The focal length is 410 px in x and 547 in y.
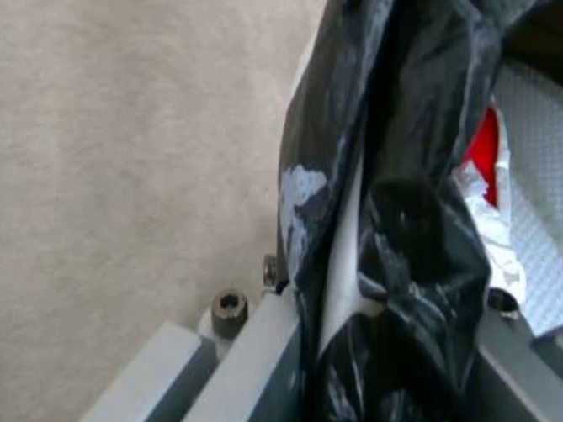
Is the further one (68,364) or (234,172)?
(234,172)

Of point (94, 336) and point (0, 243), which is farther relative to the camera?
point (94, 336)

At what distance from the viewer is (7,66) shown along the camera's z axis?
0.31 meters

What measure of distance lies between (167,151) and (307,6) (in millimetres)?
207

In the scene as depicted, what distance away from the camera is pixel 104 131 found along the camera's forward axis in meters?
0.35

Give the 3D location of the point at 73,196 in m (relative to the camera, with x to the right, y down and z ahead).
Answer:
(-0.171, -0.010, 0.343)

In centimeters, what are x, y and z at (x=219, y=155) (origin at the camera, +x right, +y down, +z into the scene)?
(-6.2, -4.2, 41.1)

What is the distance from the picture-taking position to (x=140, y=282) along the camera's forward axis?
0.38 metres

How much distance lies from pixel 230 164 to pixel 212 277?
8.7 cm

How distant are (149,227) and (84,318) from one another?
76mm

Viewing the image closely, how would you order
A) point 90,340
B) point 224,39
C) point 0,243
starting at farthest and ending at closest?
1. point 224,39
2. point 90,340
3. point 0,243

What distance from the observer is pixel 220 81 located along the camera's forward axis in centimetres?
40.7

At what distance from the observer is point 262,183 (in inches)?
17.33

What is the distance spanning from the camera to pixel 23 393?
1.093 feet

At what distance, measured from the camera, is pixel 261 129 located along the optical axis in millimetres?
437

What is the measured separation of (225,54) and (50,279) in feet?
0.71

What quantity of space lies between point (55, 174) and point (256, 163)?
0.609ft

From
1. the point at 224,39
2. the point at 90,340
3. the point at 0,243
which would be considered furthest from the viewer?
the point at 224,39

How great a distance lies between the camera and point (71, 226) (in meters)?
0.34

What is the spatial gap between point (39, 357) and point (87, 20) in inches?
8.22

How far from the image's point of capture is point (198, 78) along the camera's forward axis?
0.39 meters

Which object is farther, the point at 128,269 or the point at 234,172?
the point at 234,172

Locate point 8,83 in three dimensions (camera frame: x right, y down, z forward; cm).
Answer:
(-20.8, -7.3, 31.4)
